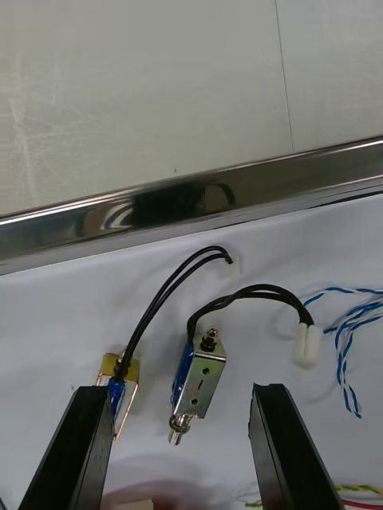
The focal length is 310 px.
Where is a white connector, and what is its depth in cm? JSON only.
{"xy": [306, 349], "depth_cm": 14.1}
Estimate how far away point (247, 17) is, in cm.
10.6
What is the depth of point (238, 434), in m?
0.150
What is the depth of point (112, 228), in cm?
8.8
